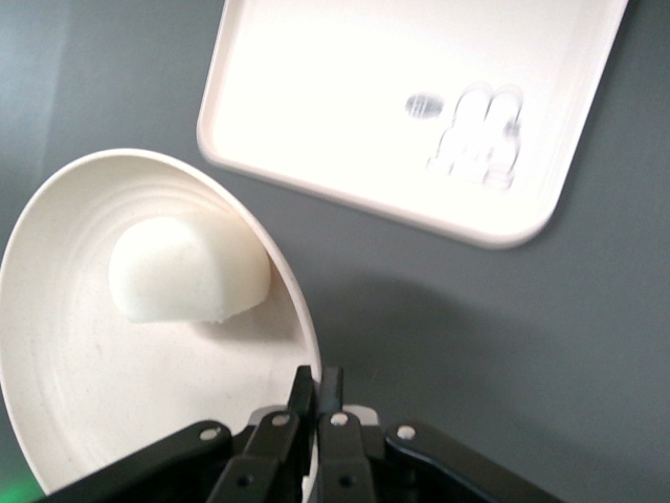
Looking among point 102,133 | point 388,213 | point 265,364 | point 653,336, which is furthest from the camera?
point 102,133

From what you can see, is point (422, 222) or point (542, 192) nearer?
point (542, 192)

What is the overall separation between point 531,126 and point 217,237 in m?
0.21

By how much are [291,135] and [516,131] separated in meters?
0.17

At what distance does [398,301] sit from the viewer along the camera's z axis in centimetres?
30.1

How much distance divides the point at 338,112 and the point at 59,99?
1.227 ft

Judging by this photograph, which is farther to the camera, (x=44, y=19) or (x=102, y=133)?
(x=44, y=19)

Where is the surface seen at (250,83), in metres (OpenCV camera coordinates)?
(-0.076, -0.149, 0.354)

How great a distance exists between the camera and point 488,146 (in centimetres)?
26.9

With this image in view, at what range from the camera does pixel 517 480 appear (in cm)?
9.1

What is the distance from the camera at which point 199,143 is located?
380 millimetres

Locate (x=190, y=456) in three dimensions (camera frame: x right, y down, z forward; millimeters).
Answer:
(-38, 52, 103)

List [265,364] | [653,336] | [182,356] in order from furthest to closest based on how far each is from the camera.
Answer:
[653,336] → [182,356] → [265,364]

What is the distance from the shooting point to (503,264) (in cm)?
26.8

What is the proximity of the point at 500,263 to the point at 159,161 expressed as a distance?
214 millimetres

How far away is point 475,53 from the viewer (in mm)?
272

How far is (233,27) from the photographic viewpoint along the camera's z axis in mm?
359

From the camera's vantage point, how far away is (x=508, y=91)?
0.26 meters

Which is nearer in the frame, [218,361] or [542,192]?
[218,361]

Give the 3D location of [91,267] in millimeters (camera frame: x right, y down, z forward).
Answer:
(-131, 8, 214)

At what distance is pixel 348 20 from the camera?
31.2 centimetres

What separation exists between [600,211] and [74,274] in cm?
30.3

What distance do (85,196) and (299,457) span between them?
0.529ft
